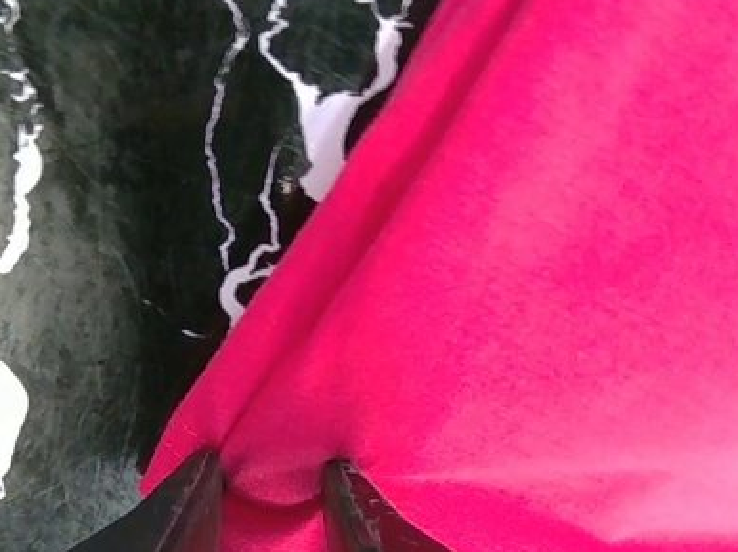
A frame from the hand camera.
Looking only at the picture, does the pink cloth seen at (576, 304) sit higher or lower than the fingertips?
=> higher
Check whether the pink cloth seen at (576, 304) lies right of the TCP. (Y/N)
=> Y
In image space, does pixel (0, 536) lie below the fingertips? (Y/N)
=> Y
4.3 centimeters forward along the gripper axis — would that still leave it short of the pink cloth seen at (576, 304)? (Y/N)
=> N
